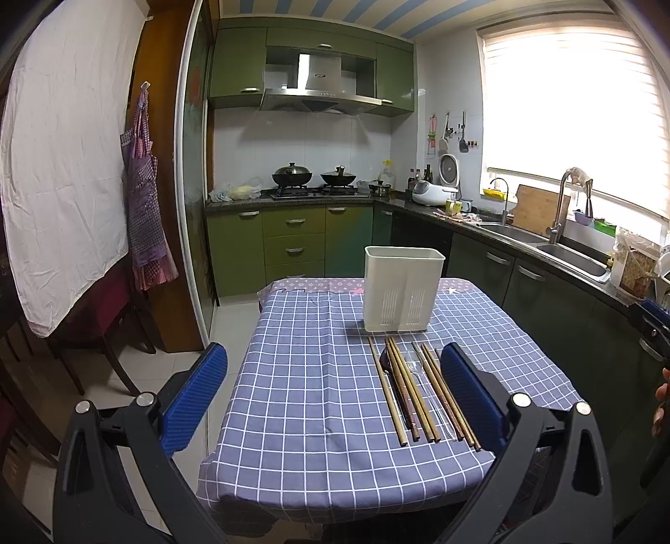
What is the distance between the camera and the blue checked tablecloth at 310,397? 13.6 in
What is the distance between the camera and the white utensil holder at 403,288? 18.1 in
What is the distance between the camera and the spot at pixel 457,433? 10.7 in
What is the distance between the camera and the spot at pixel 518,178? 50.3 in
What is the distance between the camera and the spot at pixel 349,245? 81.8 in
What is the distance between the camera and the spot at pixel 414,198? 70.3 in
